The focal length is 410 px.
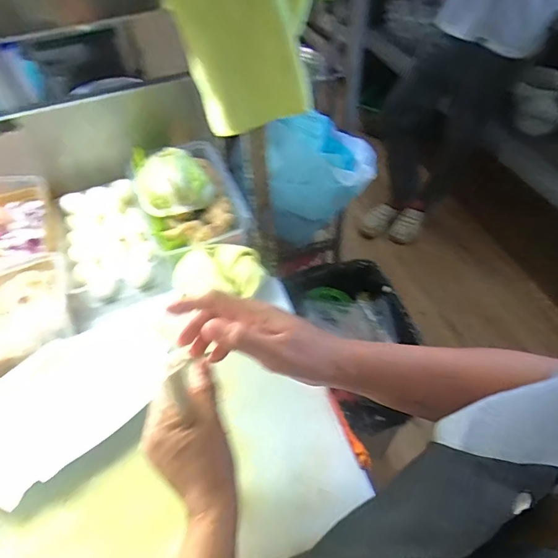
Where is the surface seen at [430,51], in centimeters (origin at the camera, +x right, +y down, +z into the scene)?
(64.1, -96.3, 174.4)

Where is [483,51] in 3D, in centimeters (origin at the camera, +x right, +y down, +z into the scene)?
(76.5, -85.3, 154.6)

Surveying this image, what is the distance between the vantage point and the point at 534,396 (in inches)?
9.76

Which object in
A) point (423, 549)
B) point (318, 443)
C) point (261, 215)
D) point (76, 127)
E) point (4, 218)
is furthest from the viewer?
point (76, 127)

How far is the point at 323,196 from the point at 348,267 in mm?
233

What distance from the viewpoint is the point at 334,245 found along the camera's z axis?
1.256m

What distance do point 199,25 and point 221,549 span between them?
1.327 feet

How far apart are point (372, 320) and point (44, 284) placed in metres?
0.751

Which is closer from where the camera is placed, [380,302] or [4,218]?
[4,218]

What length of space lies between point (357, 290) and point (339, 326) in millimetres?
130

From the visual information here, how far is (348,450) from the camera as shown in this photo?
484 millimetres

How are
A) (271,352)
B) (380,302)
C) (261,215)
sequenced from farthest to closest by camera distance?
(380,302)
(261,215)
(271,352)

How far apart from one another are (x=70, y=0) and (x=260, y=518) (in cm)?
74.7

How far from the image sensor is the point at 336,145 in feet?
2.765

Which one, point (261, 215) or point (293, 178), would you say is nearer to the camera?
point (261, 215)

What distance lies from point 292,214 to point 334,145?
0.705 feet

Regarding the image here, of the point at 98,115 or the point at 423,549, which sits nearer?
the point at 423,549

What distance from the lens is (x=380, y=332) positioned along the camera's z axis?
1.051 meters

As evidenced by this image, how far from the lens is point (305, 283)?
3.554 ft

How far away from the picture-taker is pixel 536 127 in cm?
177.9

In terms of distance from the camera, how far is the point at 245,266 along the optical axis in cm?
60.3

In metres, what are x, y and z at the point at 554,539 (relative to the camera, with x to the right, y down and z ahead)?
(0.123, 0.116, 0.184)

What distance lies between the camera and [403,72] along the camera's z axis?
7.268 feet
